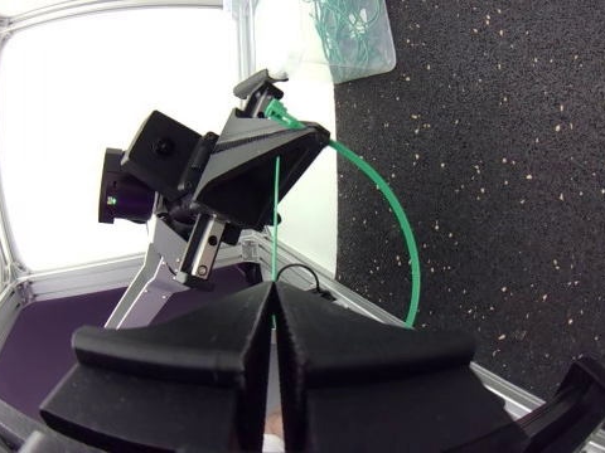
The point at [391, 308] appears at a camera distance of 0.42 metres.
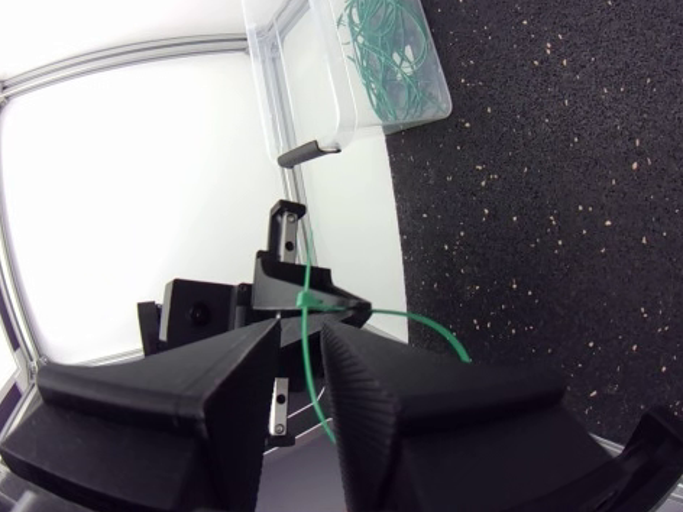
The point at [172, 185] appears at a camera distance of 0.67 metres.
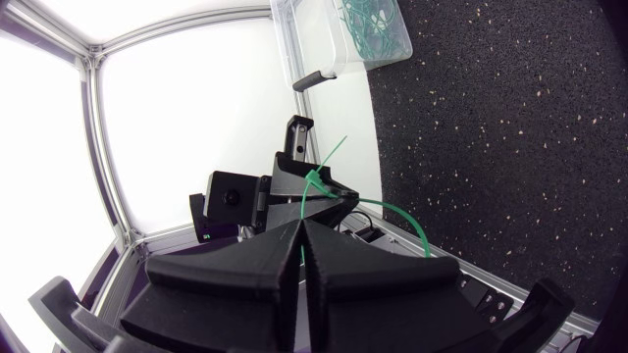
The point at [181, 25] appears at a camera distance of 0.56 metres.
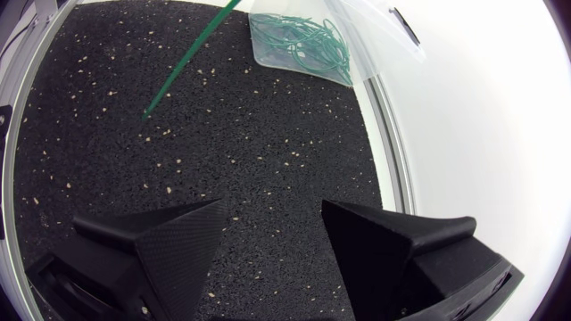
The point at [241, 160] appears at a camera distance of 0.24 metres.
